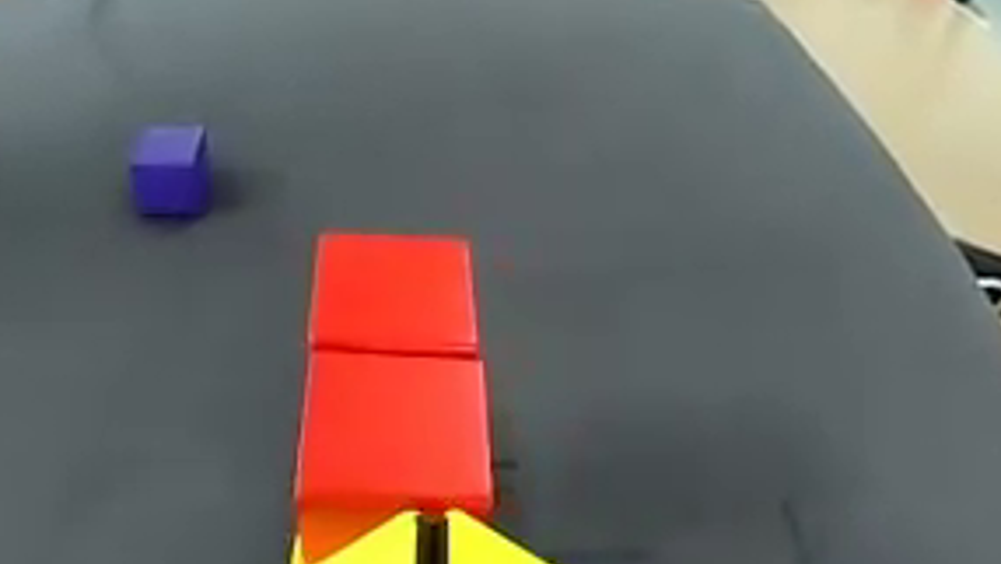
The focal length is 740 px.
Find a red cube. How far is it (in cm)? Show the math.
Position in the image: (386, 292)
Endpoints: (314, 291), (475, 297)
Size in the image = √((475 − 314)² + (297 − 291)²) = 161 px
Actual size ≈ 3.0 cm
Depth = focal length × actual size / size in the image = 740 × 3.0 / 161 = 13.8 cm
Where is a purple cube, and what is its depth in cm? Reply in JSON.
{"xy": [169, 169], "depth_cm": 30.7}
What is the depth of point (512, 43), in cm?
47.9
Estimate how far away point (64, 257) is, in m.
0.295
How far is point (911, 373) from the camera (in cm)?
29.2
